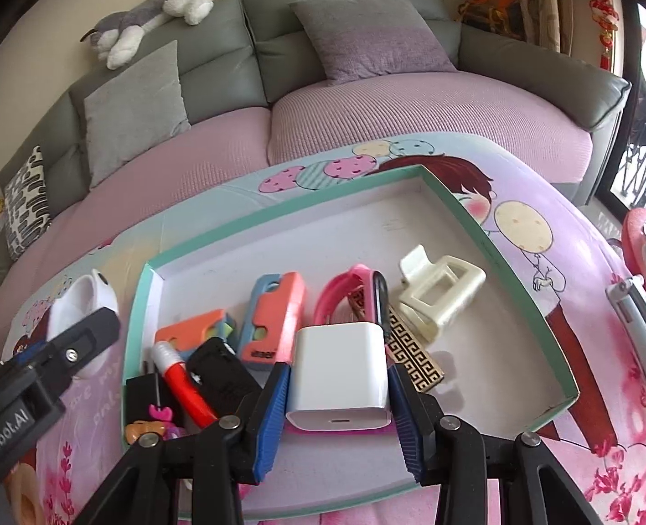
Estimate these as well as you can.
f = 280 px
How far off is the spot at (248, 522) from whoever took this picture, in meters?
0.113 m
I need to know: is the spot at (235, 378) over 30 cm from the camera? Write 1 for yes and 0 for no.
0
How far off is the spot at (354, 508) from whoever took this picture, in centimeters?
11.1 cm
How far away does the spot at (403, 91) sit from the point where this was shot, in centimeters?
51.7 cm
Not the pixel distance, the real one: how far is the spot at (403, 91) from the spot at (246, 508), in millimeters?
699 mm
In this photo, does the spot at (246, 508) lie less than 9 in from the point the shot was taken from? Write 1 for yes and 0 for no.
1
